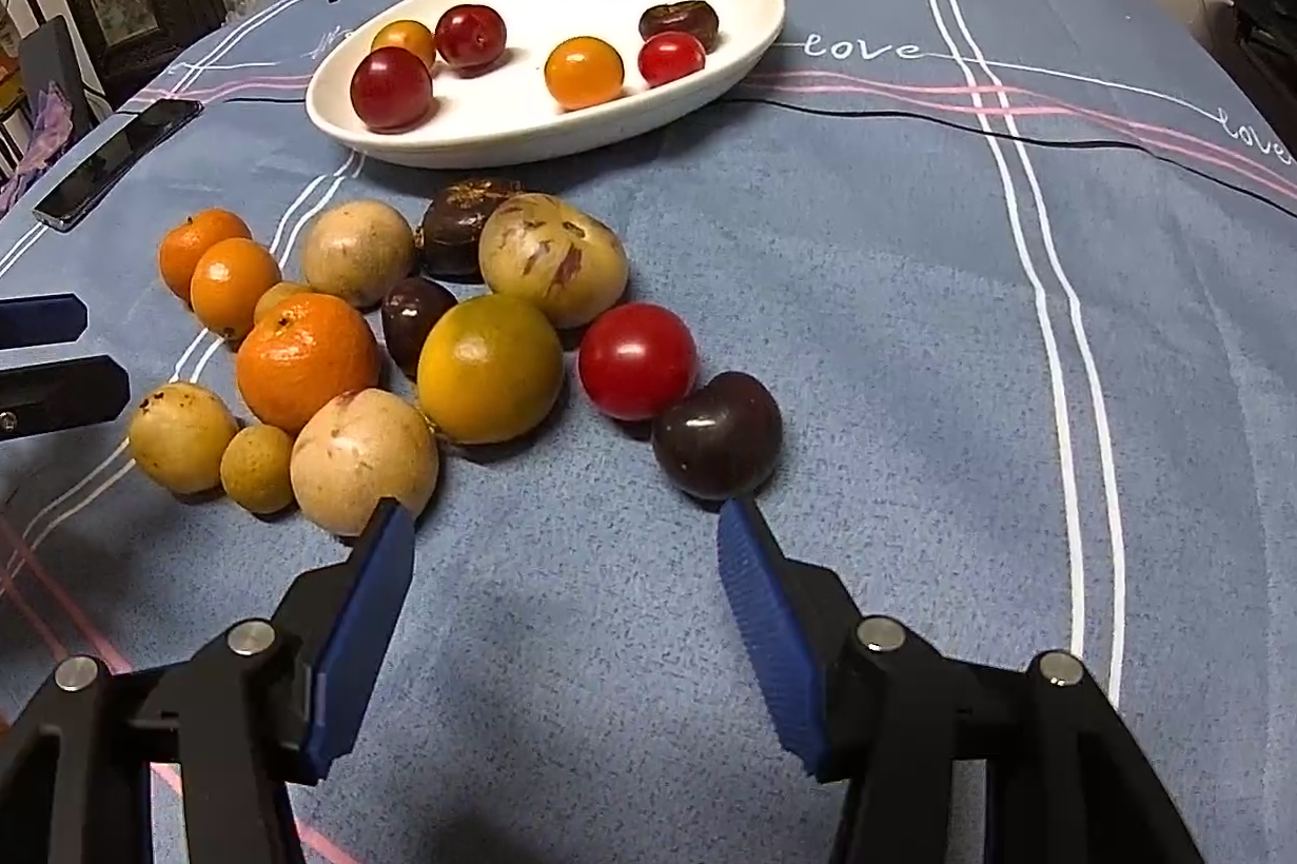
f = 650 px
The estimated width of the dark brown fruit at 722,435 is 1.2 in.
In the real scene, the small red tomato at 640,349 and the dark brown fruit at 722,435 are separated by 1.2 in, point to point.
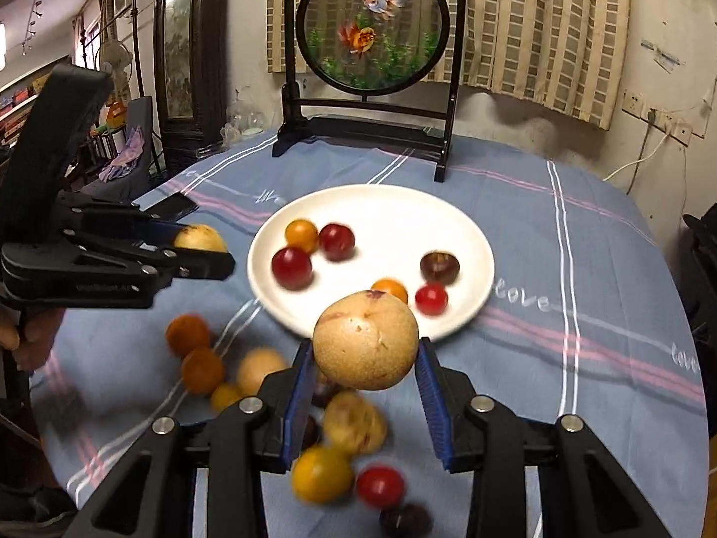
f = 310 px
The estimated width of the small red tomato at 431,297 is 1.2 in.
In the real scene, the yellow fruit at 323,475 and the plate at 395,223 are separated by 12.1 in, point to point.
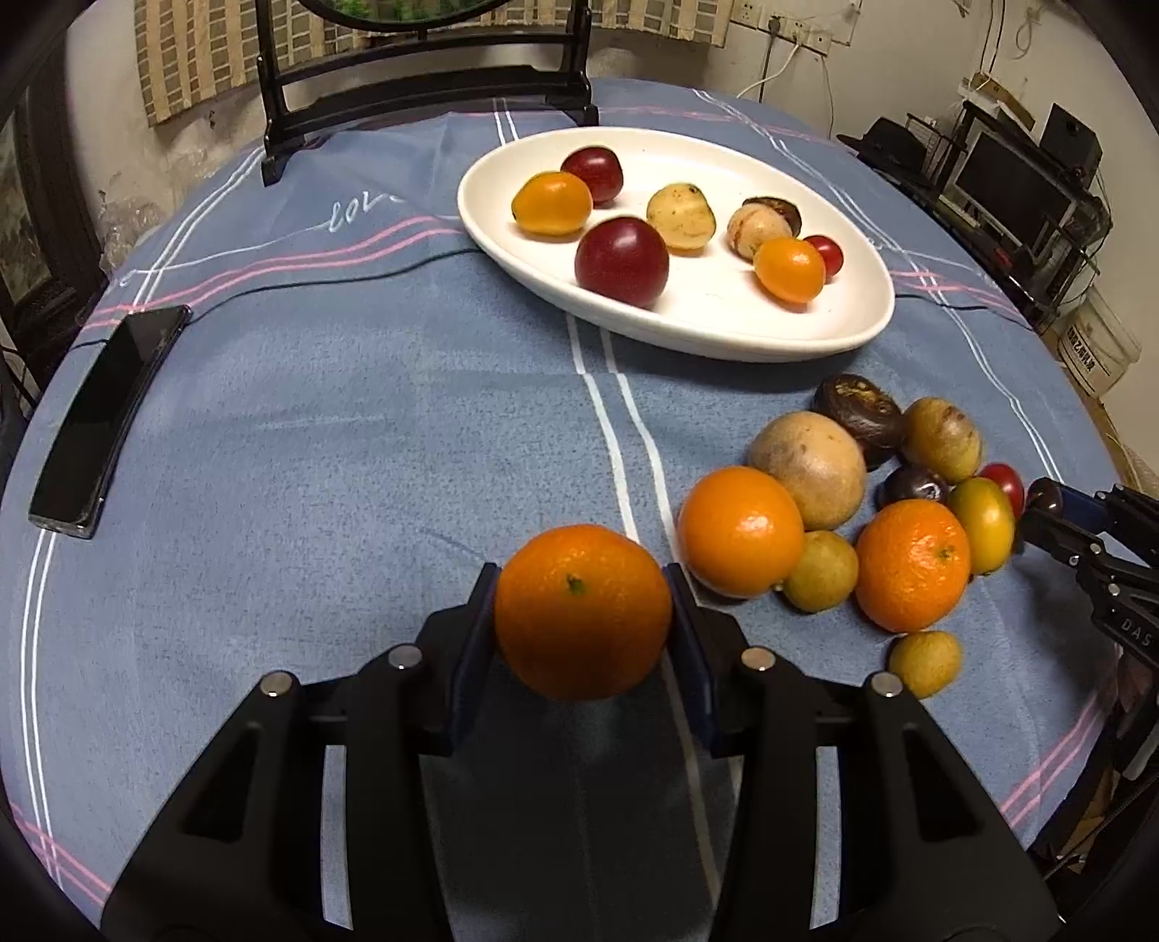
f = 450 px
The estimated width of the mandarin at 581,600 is 1.6 in.
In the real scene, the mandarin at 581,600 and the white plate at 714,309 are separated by 6.5 in, point to point.
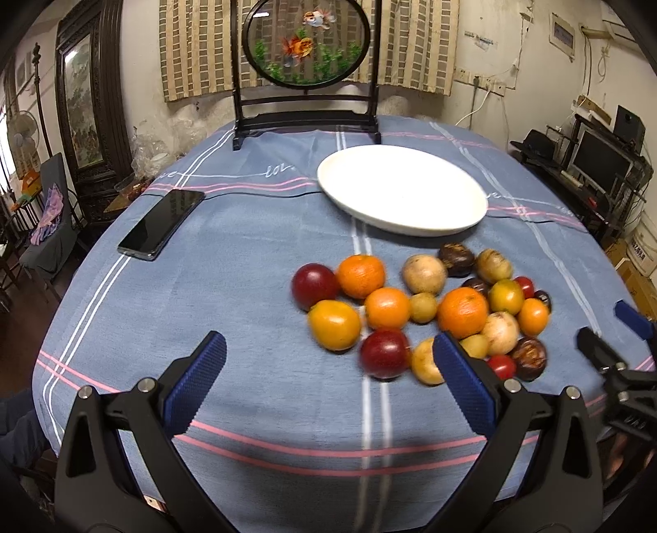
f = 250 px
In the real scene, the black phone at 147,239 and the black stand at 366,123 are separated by 22.1 in, point to point.
